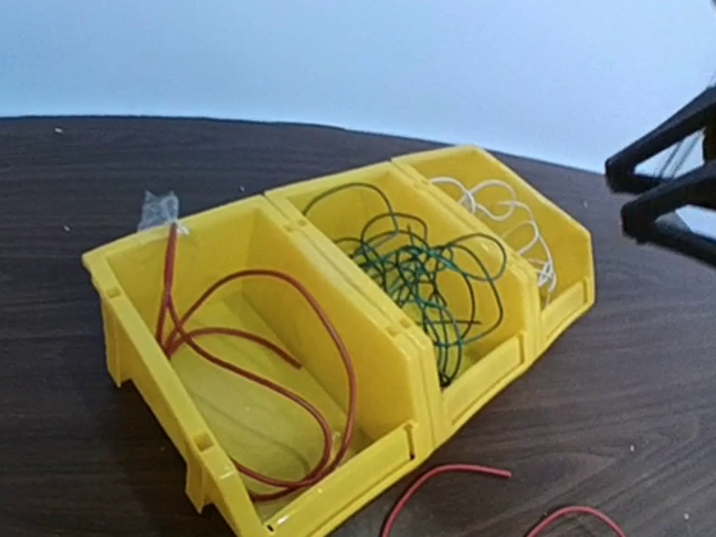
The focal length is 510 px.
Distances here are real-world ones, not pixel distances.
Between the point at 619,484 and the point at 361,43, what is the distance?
1.647 ft

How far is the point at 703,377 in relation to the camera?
0.452 metres

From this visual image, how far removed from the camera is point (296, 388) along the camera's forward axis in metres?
0.309

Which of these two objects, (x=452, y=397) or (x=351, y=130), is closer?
(x=452, y=397)

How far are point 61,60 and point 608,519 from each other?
2.113ft

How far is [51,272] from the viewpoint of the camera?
12.49 inches

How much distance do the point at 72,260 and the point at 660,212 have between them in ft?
1.184

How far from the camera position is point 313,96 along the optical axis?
1.893 feet

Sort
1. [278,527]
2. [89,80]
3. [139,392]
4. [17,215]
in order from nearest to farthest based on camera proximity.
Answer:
[278,527] → [139,392] → [17,215] → [89,80]

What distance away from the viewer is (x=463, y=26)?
559 mm

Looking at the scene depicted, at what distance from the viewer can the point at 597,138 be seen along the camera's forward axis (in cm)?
73.7

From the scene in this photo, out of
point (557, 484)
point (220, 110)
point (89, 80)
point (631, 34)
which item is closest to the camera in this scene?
point (557, 484)

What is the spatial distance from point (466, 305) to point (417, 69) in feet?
1.155

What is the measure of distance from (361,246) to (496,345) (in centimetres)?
12.6

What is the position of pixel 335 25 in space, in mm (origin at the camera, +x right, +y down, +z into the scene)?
(-22, -267, 521)

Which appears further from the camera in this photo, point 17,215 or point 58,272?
point 17,215

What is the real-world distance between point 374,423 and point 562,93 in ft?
1.900

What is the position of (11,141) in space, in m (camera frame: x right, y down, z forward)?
(-0.332, -0.131, 0.410)

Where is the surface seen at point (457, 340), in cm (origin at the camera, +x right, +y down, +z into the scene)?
(7.1, 5.1, 35.9)

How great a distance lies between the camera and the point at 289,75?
549mm

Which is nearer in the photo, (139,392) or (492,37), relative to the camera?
(139,392)

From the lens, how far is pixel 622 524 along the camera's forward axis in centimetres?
29.9

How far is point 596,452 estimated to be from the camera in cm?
34.1
